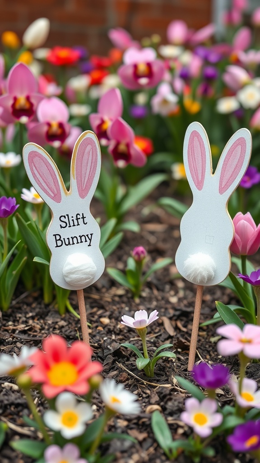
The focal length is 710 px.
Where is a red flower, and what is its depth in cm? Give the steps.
Pixel: (62, 367)
Opposite edges: (31, 367), (101, 368)
Apparent size = √((101 - 31)² + (368 - 367)²) = 70 px
Physical size ≈ 6.8 cm
Depth = focal length · physical size / apparent size = 710 · 6.8 / 70 = 69.0 cm
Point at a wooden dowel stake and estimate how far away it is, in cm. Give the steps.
Pixel: (195, 327)
Opposite edges: (189, 370), (200, 285)
Apparent size = √((200 - 189)² + (370 - 285)²) = 86 px
Physical size ≈ 10.0 cm
Depth = focal length · physical size / apparent size = 710 · 10.0 / 86 = 82.6 cm
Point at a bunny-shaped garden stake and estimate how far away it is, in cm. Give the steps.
Pixel: (208, 213)
Opposite edges: (190, 368), (203, 128)
Apparent size = √((203 - 190)² + (368 - 128)²) = 240 px
Physical size ≈ 27.4 cm
Depth = focal length · physical size / apparent size = 710 · 27.4 / 240 = 81.1 cm
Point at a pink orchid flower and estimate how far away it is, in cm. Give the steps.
Pixel: (106, 114)
Opposite edges: (100, 144), (115, 88)
Apparent size = √((115 - 100)² + (144 - 88)²) = 58 px
Physical size ≈ 8.4 cm
Depth = focal length · physical size / apparent size = 710 · 8.4 / 58 = 102.8 cm
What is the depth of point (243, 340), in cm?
71.8
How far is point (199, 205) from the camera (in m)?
0.82
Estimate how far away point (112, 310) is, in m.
1.01
